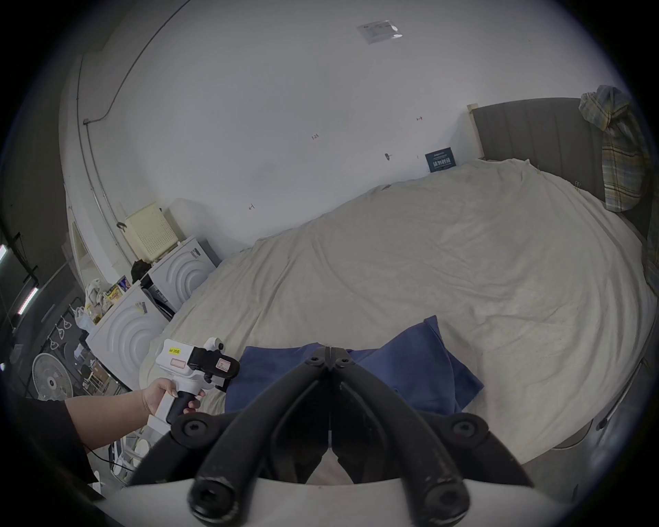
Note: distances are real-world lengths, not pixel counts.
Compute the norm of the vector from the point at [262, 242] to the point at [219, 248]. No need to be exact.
approx. 63 cm
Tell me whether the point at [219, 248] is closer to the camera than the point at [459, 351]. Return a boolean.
false
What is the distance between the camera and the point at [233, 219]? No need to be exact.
approx. 139 cm
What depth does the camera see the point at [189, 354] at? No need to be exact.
approx. 26 cm
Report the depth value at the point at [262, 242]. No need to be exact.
approx. 126 cm
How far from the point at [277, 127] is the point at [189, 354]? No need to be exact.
approx. 123 cm
